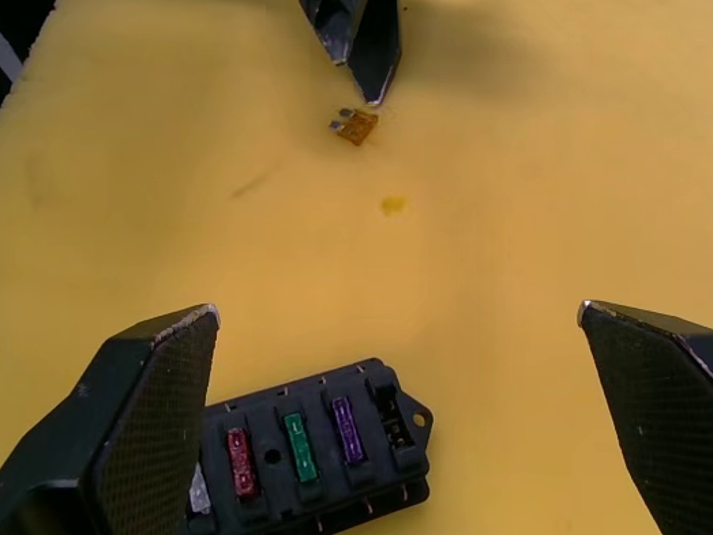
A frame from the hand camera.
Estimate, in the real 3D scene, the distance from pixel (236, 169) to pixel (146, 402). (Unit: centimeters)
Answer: 17.3 centimeters
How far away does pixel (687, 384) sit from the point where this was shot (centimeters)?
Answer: 7.1 centimeters
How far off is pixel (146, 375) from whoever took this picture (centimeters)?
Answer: 6.9 centimeters
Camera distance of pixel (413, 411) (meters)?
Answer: 0.177 meters
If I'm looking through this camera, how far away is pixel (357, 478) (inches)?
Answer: 6.0 inches
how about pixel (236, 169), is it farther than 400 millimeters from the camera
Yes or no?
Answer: No
